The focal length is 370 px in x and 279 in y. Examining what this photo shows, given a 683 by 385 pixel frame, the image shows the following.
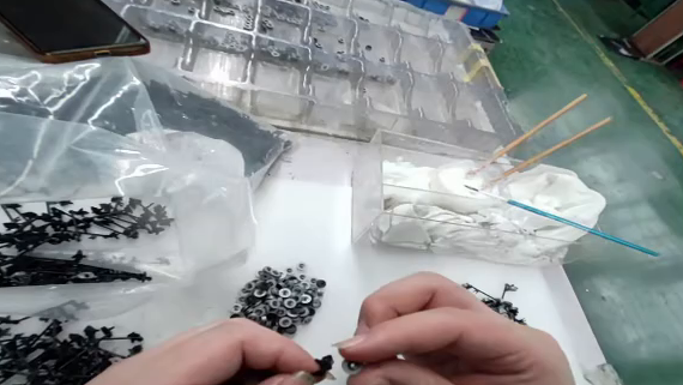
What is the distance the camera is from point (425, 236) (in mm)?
300

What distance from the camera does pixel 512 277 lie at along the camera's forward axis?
0.329 metres

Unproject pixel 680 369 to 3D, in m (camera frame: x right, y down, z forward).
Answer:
(1.450, 0.995, 1.454)

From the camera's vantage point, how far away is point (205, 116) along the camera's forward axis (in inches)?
11.98

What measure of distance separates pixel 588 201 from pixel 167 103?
14.17 inches

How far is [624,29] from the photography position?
3.740 meters

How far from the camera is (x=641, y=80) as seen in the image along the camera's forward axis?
347.0cm

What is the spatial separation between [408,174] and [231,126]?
15.9 cm

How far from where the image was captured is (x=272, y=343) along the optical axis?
0.129 meters

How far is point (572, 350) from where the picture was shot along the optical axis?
29.3 cm

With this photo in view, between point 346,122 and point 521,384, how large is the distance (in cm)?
33.5

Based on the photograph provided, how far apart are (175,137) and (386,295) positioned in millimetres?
218

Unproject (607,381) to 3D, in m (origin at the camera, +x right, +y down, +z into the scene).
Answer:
(0.230, 0.215, 0.290)

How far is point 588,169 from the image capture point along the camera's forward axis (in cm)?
236.5

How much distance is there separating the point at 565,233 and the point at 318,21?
434 millimetres

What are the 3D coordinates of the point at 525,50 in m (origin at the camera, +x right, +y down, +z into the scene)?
(1.270, -1.267, 2.884)

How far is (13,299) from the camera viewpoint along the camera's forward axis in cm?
19.7
